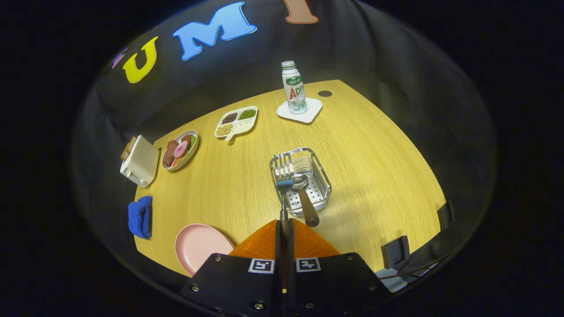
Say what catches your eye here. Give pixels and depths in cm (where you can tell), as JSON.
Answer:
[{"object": "wire cutlery holder", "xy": [308, 176]}, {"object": "fork", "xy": [284, 180]}, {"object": "pink plate", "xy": [198, 244], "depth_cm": 24.3}, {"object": "leaning spoon", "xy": [306, 204]}]

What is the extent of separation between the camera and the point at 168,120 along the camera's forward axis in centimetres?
59.4

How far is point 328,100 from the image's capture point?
18.38 inches

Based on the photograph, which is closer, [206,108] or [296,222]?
[296,222]

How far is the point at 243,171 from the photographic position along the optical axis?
353 mm

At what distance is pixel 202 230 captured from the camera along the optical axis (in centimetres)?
25.9

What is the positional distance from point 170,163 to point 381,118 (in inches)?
30.32

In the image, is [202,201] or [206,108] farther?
[206,108]

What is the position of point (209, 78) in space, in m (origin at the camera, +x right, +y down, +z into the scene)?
(-0.342, -0.448, 0.472)

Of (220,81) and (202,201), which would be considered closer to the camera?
(202,201)

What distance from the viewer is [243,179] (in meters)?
0.340

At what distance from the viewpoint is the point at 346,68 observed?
50.8 centimetres

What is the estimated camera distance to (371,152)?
0.300 m

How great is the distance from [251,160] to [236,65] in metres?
0.497

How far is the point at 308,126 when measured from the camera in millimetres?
401

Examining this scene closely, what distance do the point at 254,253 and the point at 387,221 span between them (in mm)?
251

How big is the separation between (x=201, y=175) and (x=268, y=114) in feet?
1.073

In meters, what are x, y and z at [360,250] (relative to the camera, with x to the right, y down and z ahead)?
(0.133, 0.174, 0.185)
